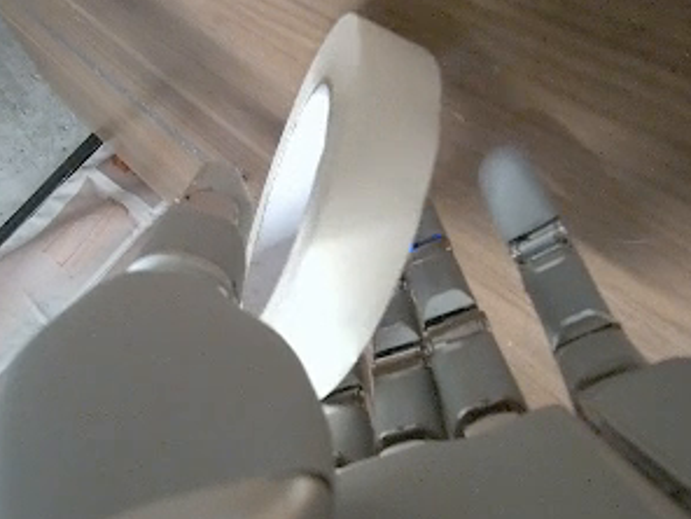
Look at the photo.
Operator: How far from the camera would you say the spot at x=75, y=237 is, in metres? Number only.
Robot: 0.796
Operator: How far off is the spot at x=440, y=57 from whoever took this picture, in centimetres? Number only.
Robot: 17.9
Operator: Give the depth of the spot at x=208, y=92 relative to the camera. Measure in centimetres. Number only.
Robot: 34.9
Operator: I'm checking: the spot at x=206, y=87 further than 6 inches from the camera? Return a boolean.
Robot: true
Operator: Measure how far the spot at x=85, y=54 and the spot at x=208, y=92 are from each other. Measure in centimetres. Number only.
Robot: 28.7
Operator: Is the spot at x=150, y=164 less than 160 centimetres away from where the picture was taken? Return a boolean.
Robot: true
